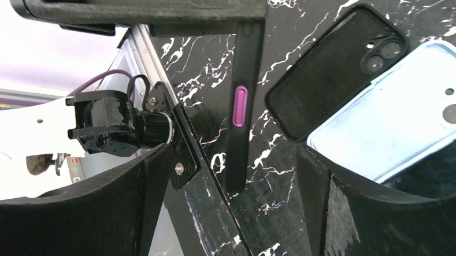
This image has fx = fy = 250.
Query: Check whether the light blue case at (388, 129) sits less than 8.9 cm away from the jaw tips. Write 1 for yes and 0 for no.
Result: 0
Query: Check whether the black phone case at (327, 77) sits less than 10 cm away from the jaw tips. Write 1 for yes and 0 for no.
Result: 0
